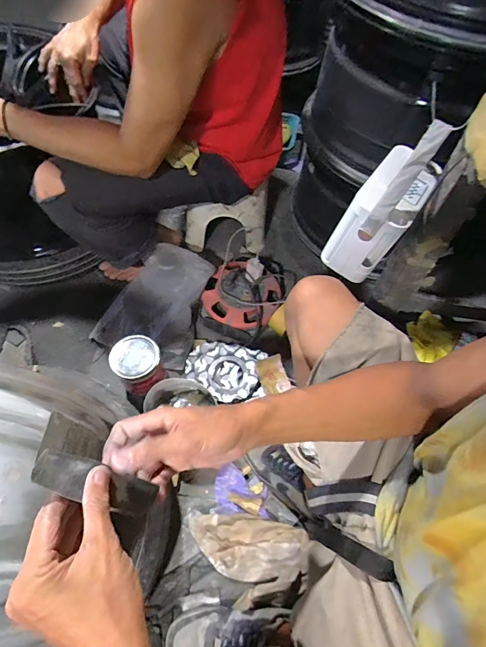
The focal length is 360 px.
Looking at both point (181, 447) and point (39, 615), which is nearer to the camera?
point (39, 615)

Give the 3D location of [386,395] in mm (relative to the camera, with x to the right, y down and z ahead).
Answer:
(160, 81, 405)

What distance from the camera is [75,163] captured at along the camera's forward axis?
638mm

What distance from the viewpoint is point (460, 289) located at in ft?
3.881

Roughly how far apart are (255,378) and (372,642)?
0.529 meters

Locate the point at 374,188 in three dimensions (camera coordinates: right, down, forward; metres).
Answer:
(0.214, -0.219, 0.588)

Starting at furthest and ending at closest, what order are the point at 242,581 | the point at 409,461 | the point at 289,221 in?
the point at 289,221 > the point at 242,581 > the point at 409,461

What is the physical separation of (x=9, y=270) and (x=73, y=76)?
47.5 cm

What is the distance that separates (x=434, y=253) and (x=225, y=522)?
0.630 meters

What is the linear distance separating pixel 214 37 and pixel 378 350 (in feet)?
1.663

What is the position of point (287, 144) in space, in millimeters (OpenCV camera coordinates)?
(159, -635, 1281)

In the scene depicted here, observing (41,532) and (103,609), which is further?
(41,532)

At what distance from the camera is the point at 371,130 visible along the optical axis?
767 millimetres

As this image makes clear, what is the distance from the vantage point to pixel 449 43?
57.4 cm

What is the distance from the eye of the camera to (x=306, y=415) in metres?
0.386

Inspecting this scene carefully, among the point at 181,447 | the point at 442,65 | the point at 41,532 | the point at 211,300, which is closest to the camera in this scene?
the point at 41,532

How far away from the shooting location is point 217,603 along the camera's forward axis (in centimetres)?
66.0

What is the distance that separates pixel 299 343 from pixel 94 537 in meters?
0.411

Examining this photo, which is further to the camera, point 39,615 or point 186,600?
point 186,600

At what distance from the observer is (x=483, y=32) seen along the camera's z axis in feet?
1.814

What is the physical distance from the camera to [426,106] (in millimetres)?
686

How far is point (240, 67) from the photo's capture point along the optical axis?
59.3 centimetres

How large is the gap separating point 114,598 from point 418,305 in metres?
0.738
